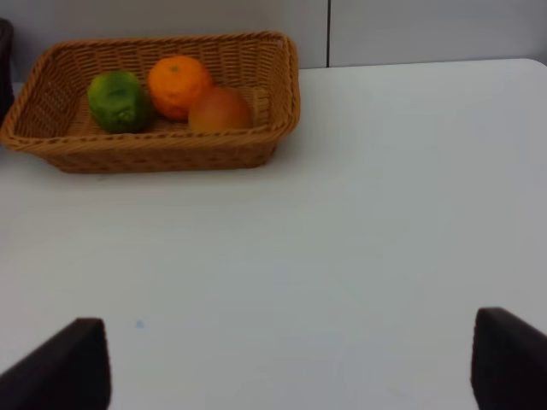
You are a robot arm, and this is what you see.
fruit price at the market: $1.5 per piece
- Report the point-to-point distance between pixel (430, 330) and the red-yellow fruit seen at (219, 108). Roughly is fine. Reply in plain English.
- roughly 287 mm
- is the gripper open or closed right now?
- wide open
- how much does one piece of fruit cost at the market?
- $1.5
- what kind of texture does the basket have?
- a woven, wicker-like texture
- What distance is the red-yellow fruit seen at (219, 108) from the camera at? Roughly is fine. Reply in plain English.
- Somewhere near 519 mm.
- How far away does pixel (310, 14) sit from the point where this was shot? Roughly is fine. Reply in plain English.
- Around 611 mm.
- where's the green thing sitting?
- it's in the basket, next to the orange one.
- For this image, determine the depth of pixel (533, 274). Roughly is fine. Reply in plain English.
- 433 mm, roughly.
